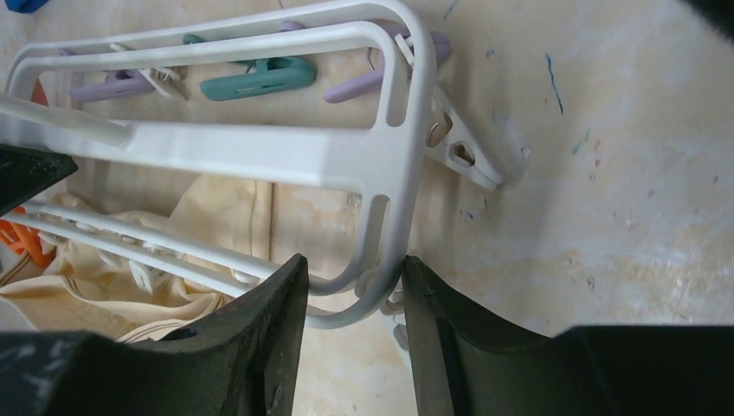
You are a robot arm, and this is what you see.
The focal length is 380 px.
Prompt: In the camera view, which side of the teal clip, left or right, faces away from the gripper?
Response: Left

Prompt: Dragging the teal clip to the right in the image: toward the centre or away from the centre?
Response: Toward the centre

